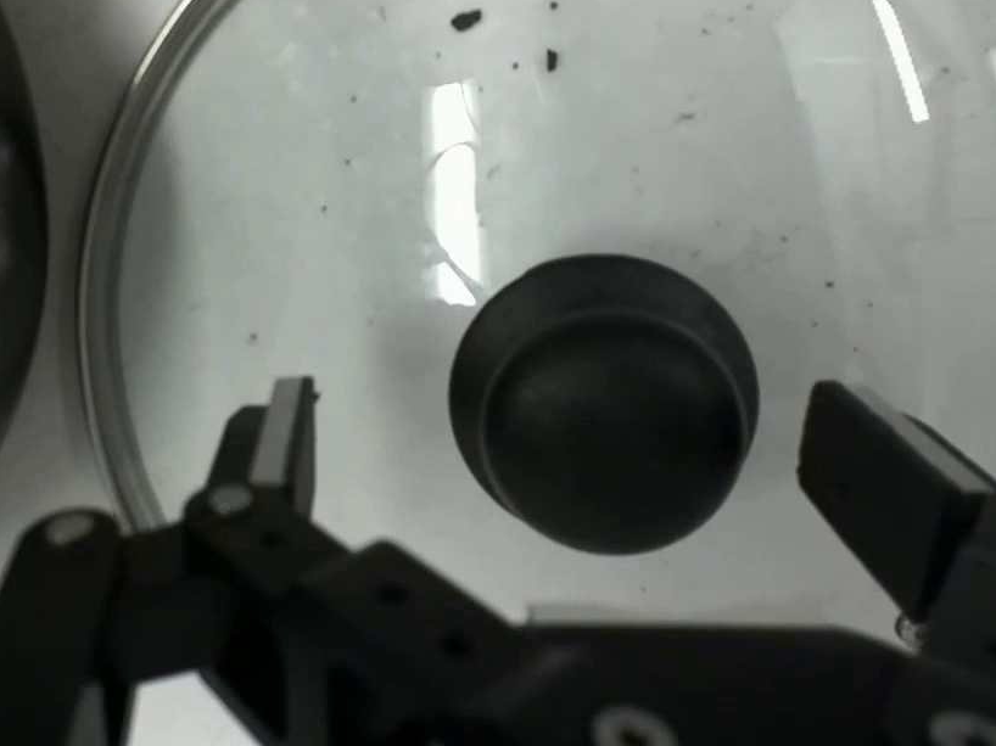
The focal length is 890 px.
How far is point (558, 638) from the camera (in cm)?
9.3
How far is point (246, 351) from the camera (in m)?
0.228
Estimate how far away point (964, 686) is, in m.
0.077
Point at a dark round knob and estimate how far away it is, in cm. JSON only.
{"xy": [605, 385], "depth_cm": 17.4}
